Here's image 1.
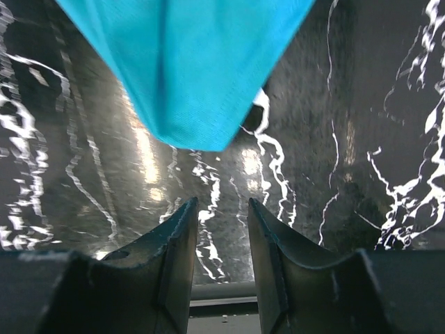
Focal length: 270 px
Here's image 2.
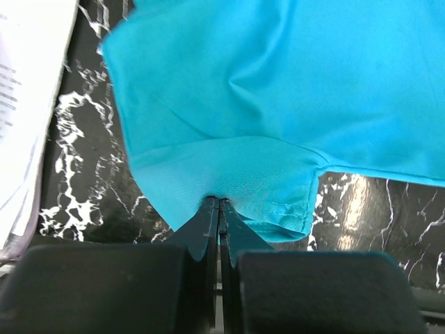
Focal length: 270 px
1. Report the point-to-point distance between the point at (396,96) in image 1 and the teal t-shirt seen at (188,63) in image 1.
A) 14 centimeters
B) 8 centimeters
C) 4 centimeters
A
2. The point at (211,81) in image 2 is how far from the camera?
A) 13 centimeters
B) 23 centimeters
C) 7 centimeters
B
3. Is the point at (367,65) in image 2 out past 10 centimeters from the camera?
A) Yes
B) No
A
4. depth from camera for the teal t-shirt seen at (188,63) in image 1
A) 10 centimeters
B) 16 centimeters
B
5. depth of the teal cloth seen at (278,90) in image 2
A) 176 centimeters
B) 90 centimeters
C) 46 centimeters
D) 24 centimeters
D
